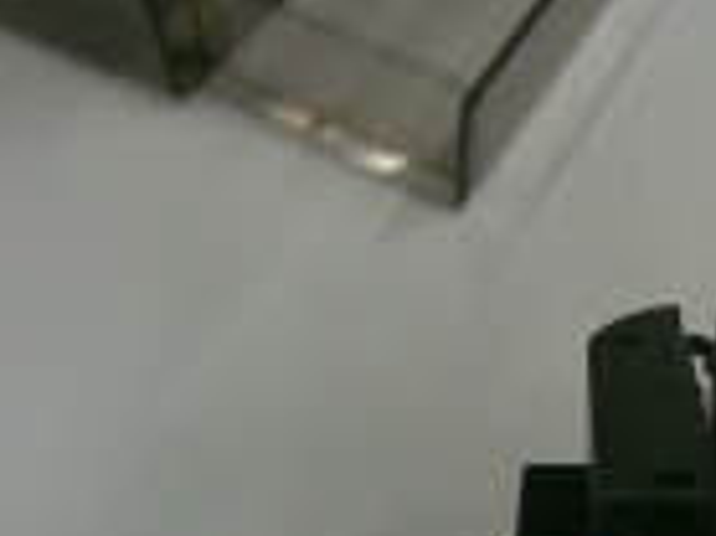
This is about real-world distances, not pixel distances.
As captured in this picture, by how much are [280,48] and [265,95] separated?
0.017 meters

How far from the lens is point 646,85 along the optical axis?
0.822 ft

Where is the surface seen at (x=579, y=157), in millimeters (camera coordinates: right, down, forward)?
(48, -24, 240)

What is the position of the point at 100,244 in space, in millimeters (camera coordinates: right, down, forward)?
(-49, -4, 237)

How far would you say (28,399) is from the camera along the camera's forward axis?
21.7 cm

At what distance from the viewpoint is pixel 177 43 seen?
24.7 centimetres

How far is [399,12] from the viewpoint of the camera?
0.880ft

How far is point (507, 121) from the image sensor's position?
9.30 inches

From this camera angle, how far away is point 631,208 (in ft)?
0.756

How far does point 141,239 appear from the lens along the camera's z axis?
23.7cm

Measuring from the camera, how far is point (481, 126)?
221 mm

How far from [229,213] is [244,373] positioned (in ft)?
0.126

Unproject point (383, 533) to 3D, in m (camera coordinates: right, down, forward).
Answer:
(0.005, 0.046, 0.194)

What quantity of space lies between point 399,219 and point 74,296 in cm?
6.4

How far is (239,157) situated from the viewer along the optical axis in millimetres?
248

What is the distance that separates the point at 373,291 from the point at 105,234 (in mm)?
55
